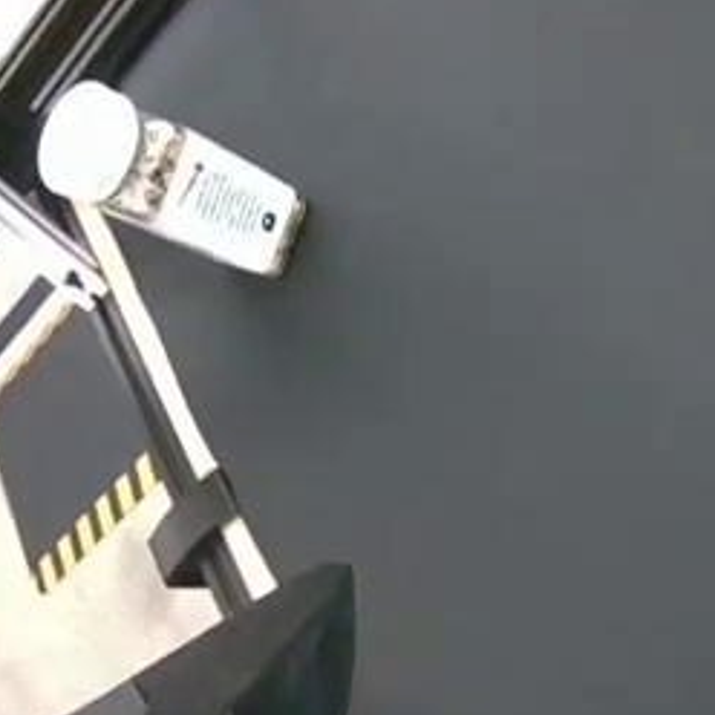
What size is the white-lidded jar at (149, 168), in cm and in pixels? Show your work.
Real span ~ 11.0 cm
Edge pixels: (43, 124), (296, 230)
Apparent span = sqrt((296 - 43)**2 + (230 - 124)**2) = 274 px
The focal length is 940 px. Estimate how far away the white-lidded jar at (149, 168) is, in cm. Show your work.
Depth = focal length * real span / apparent span = 940 * 11.0 / 274 = 37.7 cm
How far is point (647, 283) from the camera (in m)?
0.34
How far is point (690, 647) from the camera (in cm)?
31.4
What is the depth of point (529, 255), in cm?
37.1
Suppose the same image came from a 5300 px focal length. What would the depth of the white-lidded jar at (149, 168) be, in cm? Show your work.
Depth = focal length * real span / apparent span = 5300 * 11.0 / 274 = 212.8 cm
